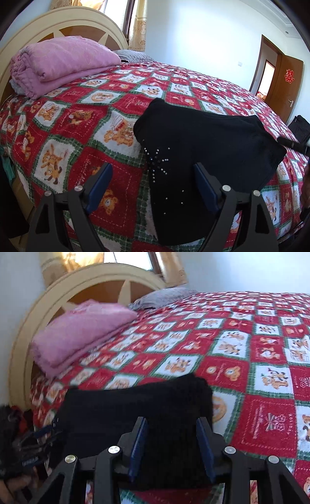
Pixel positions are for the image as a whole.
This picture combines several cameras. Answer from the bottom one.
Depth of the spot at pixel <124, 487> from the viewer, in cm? 14.3cm
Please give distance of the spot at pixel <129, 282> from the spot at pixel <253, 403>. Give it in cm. 139.8cm
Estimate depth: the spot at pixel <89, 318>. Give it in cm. 62.9cm
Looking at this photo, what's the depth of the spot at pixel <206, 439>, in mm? 81mm
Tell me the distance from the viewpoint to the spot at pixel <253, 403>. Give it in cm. 17.5cm
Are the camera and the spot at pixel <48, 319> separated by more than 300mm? Yes
